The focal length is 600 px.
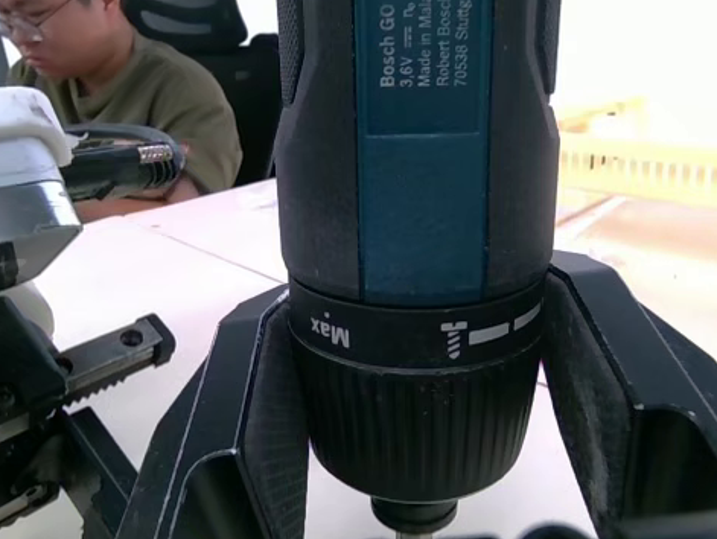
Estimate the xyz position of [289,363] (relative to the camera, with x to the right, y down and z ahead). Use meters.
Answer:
(-0.010, 0.013, 0.084)

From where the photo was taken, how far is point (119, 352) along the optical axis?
14.4 cm

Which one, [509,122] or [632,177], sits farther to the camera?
[632,177]

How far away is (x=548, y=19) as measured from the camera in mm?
67

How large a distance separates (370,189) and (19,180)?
0.180 ft

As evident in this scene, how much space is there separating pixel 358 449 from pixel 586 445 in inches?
1.18

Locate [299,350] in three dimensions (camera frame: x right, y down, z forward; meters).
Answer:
(-0.008, 0.011, 0.083)

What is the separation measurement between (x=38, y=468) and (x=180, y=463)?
0.304ft

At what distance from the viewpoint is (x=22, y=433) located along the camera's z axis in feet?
0.415

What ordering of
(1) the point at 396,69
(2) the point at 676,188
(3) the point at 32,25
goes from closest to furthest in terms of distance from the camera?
1. (1) the point at 396,69
2. (2) the point at 676,188
3. (3) the point at 32,25

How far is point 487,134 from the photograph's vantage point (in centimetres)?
6.6

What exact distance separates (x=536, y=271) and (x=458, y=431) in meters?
0.024

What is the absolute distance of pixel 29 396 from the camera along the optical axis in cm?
11.9

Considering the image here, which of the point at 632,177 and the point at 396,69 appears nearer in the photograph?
the point at 396,69

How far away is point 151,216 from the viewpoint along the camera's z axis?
61.9 cm

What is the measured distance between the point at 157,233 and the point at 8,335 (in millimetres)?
448

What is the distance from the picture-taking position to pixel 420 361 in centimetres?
7.4

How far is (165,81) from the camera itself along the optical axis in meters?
0.918

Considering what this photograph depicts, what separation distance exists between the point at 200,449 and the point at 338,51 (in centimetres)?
4.5

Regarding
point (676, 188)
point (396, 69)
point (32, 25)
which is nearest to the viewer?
point (396, 69)

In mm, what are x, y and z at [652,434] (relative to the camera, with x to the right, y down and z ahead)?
(30, 17, 61)

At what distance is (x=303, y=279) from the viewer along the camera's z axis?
0.254ft
